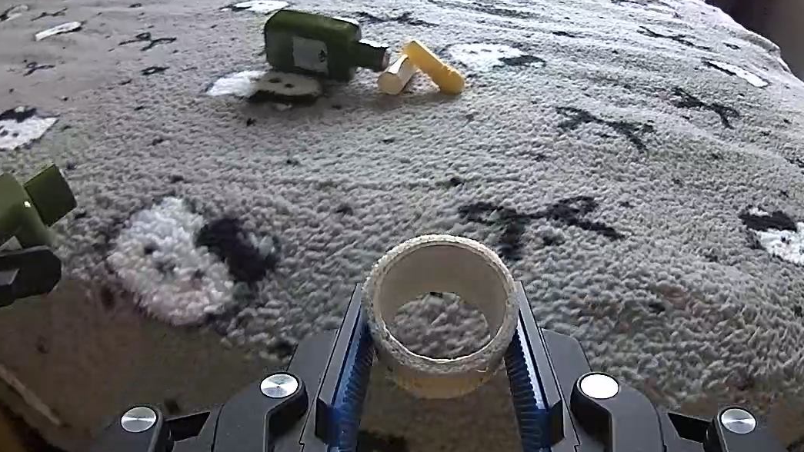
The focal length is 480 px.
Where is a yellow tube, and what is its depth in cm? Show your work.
Position in the image: (449, 81)
Edge pixels: (405, 47), (462, 90)
Apparent span = √((462 - 405)² + (90 - 47)²) = 71 px
Real span ≈ 5.8 cm
Distance = focal length × real span / apparent span = 480 × 5.8 / 71 = 39.2 cm
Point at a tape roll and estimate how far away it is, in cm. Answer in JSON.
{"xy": [466, 268], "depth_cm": 11.1}
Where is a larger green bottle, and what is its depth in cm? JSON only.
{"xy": [325, 46], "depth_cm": 36.0}
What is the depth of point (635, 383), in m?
0.176
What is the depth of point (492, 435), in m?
0.176
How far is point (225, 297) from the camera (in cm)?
19.8
